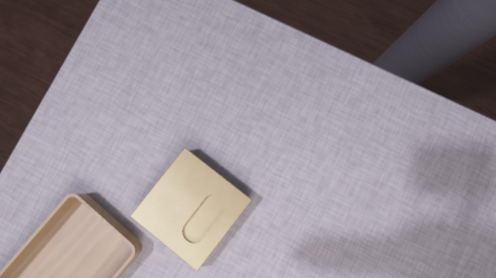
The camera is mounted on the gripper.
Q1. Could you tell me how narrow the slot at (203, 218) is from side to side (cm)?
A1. Around 1.8 centimeters.

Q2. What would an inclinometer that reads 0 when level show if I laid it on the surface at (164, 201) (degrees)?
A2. Around 0 deg.

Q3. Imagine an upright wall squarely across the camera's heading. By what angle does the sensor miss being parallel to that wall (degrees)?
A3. Around 81 deg.

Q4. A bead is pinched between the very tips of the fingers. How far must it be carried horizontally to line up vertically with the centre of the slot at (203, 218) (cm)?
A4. Around 3.4 centimeters.

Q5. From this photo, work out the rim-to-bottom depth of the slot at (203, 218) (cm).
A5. Around 0.3 centimeters.

